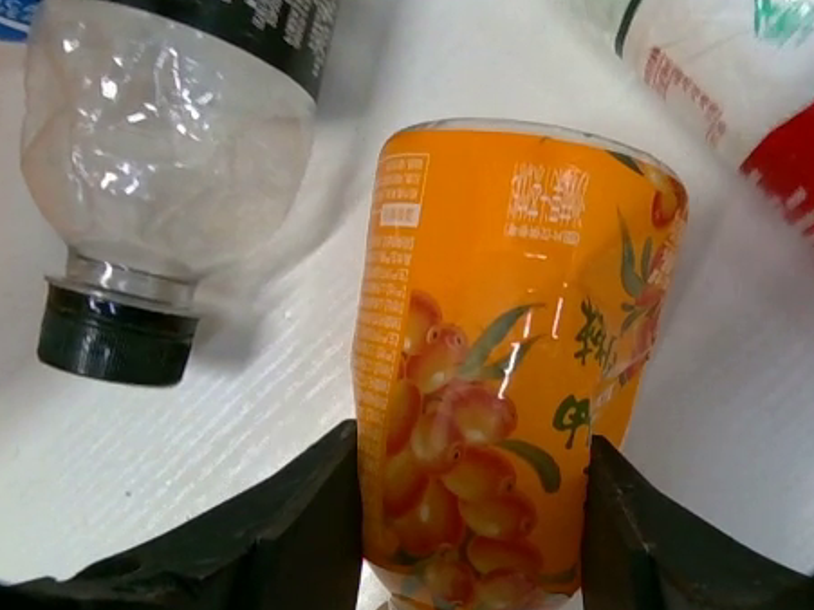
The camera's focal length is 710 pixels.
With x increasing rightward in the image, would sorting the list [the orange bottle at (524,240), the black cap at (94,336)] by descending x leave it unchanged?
yes
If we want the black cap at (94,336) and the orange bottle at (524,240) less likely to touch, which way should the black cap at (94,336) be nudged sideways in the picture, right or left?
left
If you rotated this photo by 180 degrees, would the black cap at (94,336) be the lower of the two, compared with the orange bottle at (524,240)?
no
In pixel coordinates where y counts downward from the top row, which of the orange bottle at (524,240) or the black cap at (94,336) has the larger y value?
the black cap
